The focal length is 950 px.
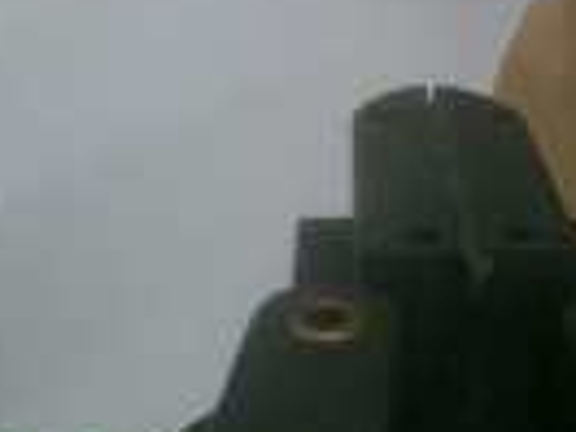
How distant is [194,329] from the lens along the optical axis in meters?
0.175

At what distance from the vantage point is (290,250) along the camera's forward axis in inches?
7.31

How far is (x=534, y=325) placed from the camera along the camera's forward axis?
76 mm

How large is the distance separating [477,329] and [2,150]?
136 mm

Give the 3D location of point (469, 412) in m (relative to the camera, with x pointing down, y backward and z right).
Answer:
(0.016, -0.079, 0.015)

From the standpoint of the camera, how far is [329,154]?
0.200 m

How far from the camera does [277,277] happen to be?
0.182m

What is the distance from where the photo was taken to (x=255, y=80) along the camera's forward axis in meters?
0.208

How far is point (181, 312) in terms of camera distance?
0.177 meters

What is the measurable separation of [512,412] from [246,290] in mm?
104

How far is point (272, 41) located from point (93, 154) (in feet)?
0.164

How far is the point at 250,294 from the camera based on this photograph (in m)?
0.180

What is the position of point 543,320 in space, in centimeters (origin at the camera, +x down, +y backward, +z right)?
(0.8, -7.5, 2.0)

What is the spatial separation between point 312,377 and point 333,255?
0.79 inches

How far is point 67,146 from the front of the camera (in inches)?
7.58

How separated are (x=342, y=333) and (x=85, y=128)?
0.136 metres

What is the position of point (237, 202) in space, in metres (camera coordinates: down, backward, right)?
(-0.003, -0.191, -0.010)
